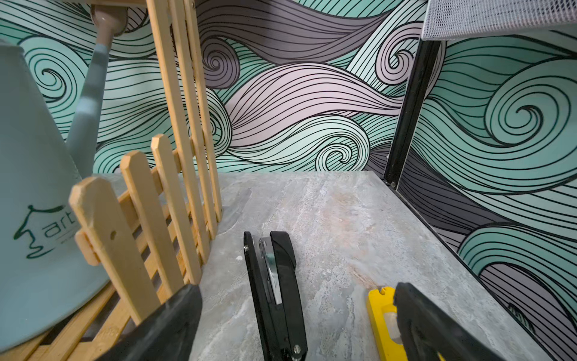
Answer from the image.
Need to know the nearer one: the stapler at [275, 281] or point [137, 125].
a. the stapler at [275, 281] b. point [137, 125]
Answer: a.
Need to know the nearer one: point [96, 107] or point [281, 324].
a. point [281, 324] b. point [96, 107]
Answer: a.
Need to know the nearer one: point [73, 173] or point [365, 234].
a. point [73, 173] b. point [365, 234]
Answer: a.
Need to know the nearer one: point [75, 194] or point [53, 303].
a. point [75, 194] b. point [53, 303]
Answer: a.
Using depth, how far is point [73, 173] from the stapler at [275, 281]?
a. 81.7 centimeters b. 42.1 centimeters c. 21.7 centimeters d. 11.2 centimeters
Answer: c.
